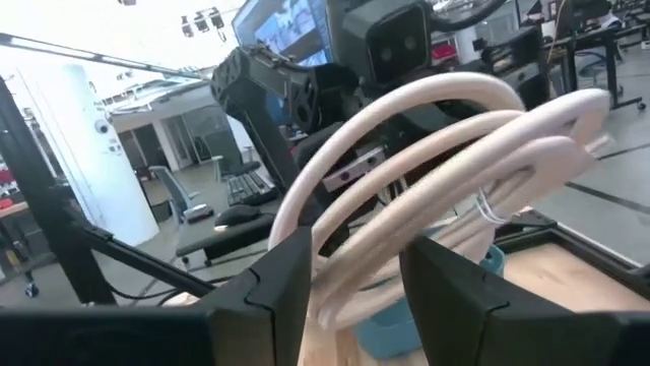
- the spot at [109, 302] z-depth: 0.52 m
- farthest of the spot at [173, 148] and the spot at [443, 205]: The spot at [173, 148]
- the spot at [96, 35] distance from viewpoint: 3.62 m
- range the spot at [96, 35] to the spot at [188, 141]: 1.48 m
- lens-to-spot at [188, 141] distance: 4.27 m
